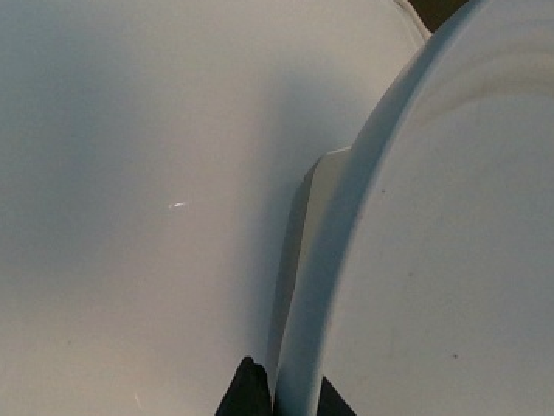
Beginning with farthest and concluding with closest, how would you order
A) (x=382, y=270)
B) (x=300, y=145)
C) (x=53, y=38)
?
(x=300, y=145) → (x=53, y=38) → (x=382, y=270)

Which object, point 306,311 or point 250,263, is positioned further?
point 250,263

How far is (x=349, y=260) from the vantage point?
0.281ft

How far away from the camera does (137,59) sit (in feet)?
1.42

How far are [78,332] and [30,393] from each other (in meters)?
0.05

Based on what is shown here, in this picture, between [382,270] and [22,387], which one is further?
[22,387]

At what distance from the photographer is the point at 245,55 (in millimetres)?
508

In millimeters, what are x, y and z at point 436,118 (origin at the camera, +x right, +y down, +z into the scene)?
(32, -18, 131)

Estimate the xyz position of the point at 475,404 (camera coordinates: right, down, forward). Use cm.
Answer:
(4.4, 4.4, 13.9)

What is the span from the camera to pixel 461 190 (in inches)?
5.42

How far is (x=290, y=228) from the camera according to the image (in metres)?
0.51

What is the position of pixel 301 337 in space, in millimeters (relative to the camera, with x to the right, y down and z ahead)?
(3, 18, 86)

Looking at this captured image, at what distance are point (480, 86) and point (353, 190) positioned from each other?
0.06m

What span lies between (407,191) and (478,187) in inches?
0.94

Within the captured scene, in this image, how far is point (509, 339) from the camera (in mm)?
146

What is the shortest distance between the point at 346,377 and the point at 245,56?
1.385ft

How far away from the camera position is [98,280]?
14.99 inches

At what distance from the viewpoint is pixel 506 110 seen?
0.15 metres

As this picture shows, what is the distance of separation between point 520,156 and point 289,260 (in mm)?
357

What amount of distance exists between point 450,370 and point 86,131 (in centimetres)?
31.7

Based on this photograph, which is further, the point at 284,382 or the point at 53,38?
the point at 53,38

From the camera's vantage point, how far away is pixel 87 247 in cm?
38.0

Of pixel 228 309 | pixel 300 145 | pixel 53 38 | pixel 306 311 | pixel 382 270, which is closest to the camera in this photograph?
pixel 306 311
